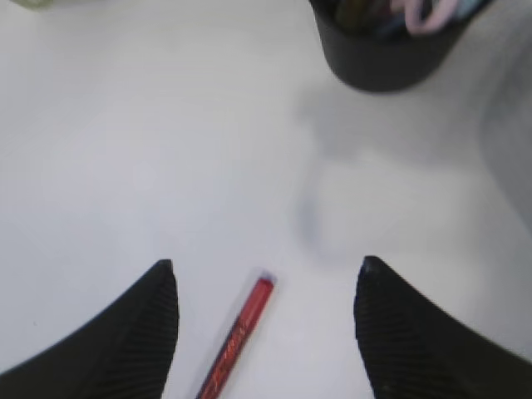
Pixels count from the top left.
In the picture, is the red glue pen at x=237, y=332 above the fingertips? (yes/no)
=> no
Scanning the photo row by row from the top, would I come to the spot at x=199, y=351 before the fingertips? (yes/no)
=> no
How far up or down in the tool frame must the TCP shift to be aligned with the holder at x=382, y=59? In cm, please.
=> up: 4.9cm
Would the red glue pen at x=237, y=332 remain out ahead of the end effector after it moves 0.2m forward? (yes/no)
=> no
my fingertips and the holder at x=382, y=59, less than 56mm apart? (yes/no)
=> no
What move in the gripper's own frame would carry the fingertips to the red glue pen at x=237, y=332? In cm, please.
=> left: 1.6cm, down: 12.9cm, forward: 10.7cm
